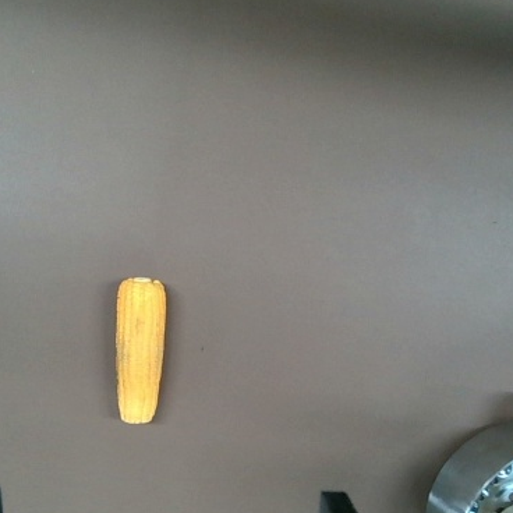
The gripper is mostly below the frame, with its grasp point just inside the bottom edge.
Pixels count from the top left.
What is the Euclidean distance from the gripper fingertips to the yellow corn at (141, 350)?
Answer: 39.6 cm
